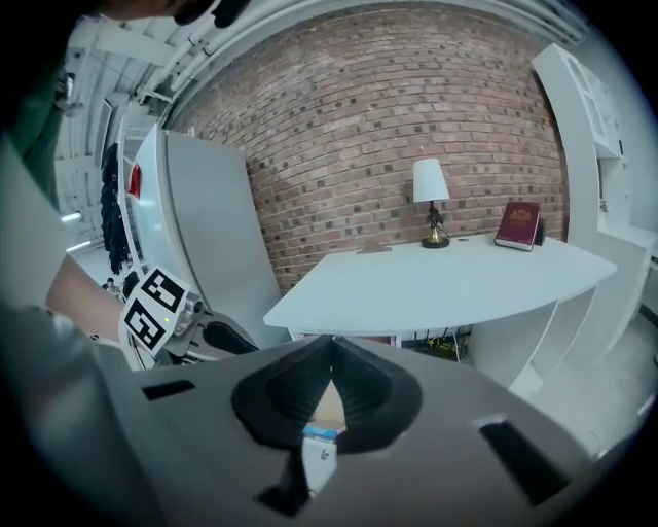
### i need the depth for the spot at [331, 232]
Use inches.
34.7 in

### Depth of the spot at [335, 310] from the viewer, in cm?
37.9 cm

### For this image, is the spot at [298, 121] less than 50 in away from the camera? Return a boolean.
true

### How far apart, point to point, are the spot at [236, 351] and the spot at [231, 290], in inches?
21.8 in

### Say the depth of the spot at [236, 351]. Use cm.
21.0 cm

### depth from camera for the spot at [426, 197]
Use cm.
55.0 cm

